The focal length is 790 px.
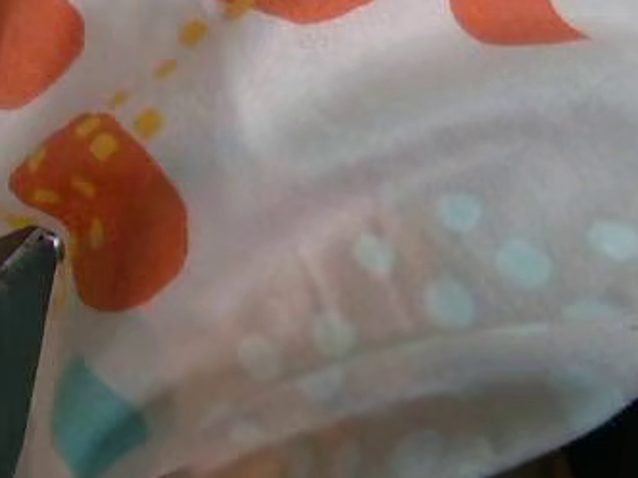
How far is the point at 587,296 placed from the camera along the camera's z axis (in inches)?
3.21

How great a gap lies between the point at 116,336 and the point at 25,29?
0.051 metres

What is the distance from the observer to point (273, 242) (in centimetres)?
9.3

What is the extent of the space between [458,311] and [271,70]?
3.6cm

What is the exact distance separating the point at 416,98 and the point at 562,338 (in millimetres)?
31

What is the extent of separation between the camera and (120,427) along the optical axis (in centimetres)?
10.0

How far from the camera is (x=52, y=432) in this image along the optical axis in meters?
0.104

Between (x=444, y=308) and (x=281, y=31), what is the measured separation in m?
0.039

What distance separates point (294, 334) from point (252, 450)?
0.54 inches

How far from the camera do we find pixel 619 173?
8.5 centimetres

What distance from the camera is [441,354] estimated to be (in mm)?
80

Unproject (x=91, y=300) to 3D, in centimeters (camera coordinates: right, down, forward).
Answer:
(-3.1, 0.8, 10.6)

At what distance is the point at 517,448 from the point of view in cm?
8.0

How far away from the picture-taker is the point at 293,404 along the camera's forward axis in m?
0.088

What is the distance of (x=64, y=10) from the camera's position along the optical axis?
0.376ft

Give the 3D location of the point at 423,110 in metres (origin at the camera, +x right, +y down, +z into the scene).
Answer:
(0.012, -0.015, 0.090)

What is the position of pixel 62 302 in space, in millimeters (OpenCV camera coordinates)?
(-36, 9, 110)
